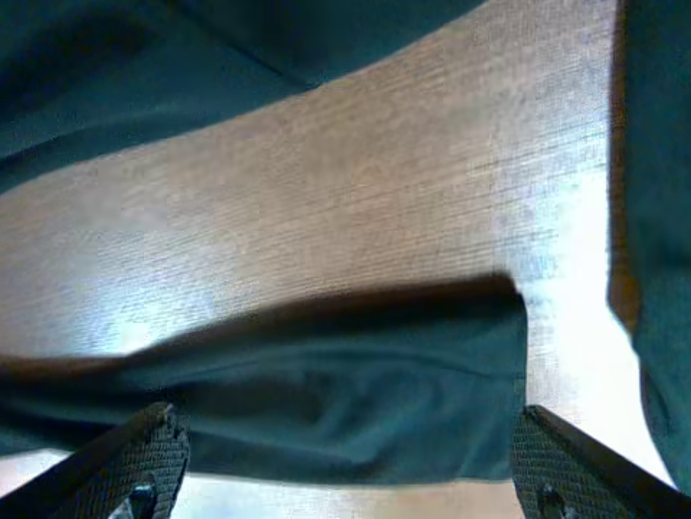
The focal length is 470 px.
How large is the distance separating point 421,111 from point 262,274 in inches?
3.95

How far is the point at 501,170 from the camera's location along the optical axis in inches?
6.78

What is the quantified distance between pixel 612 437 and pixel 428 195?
16.6cm

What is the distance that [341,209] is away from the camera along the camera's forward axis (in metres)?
0.19

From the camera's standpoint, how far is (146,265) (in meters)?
0.22

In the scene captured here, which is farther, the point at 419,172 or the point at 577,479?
the point at 419,172

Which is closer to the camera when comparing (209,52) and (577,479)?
(577,479)

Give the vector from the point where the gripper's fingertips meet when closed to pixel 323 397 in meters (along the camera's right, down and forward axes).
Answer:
(-0.012, 0.037, 0.149)

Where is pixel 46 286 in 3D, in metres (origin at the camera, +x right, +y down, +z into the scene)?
(-0.153, 0.014, 0.238)

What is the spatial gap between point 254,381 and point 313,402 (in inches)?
1.32

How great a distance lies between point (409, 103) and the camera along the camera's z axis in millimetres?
164

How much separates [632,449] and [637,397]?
39 millimetres

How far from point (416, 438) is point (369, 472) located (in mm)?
42

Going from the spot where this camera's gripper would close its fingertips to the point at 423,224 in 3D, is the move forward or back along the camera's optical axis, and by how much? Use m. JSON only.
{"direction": "forward", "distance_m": 0.094}

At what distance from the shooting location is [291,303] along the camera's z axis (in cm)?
22.0

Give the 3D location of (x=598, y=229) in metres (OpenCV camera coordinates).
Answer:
(0.098, -0.011, 0.179)

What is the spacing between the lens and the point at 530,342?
0.697ft

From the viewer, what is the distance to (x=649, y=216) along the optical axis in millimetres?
166

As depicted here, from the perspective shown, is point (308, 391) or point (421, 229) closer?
point (421, 229)

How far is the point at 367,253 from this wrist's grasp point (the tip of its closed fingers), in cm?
11.2

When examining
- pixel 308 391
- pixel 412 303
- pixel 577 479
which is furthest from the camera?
pixel 308 391

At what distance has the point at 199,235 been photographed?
0.21 meters

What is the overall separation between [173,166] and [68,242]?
0.243ft

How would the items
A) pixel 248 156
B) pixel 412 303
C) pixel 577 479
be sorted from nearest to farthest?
pixel 577 479 < pixel 248 156 < pixel 412 303

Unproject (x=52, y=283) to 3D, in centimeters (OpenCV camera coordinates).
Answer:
(-14.8, 1.2, 23.6)

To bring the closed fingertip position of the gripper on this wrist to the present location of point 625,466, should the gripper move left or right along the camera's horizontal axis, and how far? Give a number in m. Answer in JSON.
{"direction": "right", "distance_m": 0.040}

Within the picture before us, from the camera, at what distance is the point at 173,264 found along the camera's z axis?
218mm
